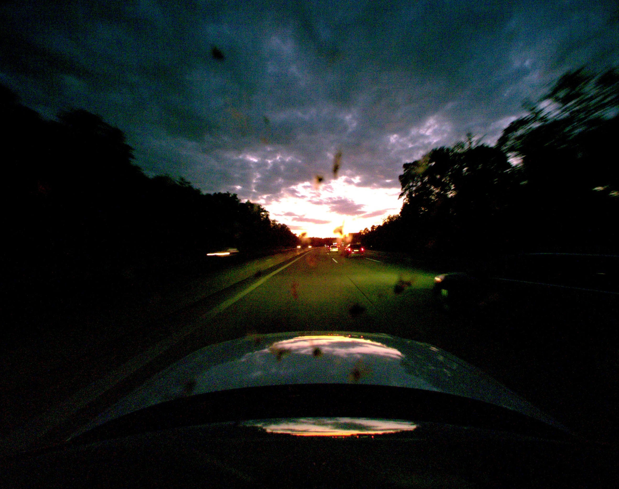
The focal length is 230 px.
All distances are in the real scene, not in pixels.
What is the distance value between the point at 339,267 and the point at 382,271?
11.6 ft

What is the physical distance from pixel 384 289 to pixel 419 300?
157cm

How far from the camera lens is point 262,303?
6227 mm

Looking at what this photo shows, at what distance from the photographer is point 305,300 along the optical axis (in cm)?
650

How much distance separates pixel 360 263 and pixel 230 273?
1222cm

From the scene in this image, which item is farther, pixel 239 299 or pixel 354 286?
pixel 354 286

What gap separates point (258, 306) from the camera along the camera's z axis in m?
5.95

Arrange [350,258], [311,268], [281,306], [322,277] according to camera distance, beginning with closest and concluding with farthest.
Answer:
[281,306] < [322,277] < [311,268] < [350,258]

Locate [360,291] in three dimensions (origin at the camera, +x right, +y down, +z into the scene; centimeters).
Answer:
(154, 159, 766)

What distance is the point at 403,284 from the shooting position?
9.03 metres

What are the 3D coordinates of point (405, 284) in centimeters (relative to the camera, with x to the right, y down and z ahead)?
(356, 158, 901)

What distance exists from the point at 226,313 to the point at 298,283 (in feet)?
14.5

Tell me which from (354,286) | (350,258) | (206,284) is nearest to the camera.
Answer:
(206,284)

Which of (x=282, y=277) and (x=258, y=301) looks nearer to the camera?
(x=258, y=301)

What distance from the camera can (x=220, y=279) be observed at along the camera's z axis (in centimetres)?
843

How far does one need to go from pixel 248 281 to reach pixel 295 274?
274cm

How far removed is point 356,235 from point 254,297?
4048 centimetres

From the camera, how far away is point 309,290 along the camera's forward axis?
7859 millimetres

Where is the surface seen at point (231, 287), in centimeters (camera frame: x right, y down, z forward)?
(-306, 164, 861)

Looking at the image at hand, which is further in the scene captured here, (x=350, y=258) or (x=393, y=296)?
(x=350, y=258)

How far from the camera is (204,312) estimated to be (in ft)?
17.7

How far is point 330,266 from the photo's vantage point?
659 inches

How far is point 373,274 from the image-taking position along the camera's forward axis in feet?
39.6
